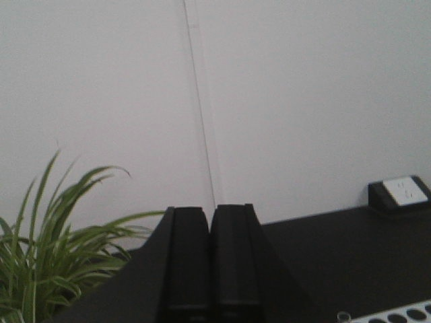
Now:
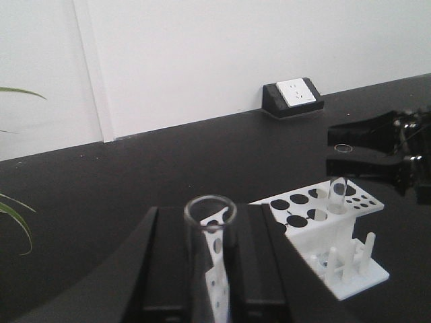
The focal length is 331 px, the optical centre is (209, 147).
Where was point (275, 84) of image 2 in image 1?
[381, 183]
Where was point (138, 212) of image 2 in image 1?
hidden
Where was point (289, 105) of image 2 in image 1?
[399, 204]
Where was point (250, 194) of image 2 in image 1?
[363, 300]
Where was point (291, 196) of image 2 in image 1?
[407, 312]
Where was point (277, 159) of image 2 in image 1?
[389, 264]
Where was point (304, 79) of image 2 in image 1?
[413, 177]
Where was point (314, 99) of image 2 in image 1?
[426, 199]
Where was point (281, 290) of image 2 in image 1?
on the gripper
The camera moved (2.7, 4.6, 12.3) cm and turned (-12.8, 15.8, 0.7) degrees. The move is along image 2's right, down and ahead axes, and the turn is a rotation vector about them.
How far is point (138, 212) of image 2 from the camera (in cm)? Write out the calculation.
In image 1: hidden, so can't triangulate
Estimated depth: about 56.0 cm
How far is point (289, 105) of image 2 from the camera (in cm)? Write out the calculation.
In image 1: (399, 204)
Lens distortion: small
Corrected for the turn = (399, 204) rotated by (12.8, -15.8, -0.7) degrees = (290, 125)
Parallax in y = 125 - 105 = 20 px
Pixels from centre = 125 - 147 = -22 px
Depth = (focal length * move down - pixels from centre * move ahead) / parallax = (331 * 4.6 - (-22) * 12.3) / 20 = (1522.6 - (-270.6)) / 20 = 1793.2 / 20 = 89.7 cm
